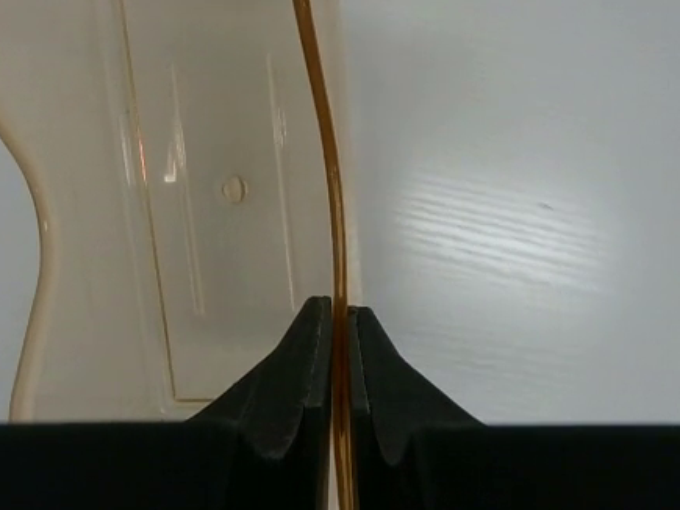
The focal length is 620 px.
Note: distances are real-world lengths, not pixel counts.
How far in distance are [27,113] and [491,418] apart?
0.807 feet

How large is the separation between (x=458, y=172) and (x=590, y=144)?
0.209ft

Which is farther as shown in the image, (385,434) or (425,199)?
(425,199)

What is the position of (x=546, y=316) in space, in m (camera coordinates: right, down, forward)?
(0.101, 0.030, 0.301)

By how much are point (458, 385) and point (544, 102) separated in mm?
143

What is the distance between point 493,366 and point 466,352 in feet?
0.049

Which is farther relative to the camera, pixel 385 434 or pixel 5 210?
pixel 5 210

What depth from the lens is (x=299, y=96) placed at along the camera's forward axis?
178 mm

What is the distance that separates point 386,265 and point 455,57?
0.104 meters

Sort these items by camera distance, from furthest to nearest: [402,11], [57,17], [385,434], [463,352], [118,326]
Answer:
1. [463,352]
2. [402,11]
3. [118,326]
4. [57,17]
5. [385,434]

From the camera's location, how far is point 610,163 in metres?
0.289

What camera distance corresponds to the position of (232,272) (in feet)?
0.640

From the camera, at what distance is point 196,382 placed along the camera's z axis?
0.207m

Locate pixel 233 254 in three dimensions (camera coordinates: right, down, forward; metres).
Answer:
(-0.033, 0.000, 0.194)

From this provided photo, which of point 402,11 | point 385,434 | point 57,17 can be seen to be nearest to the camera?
point 385,434

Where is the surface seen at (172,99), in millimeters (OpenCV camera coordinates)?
(-50, -47, 183)

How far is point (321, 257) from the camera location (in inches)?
7.57

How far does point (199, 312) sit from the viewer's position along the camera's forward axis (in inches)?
7.85

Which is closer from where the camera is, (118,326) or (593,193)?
(118,326)

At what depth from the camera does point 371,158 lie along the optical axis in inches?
11.50

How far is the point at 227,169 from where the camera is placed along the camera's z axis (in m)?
0.187

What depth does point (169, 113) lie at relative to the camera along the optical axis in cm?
18.4

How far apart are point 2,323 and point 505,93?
27.2 cm
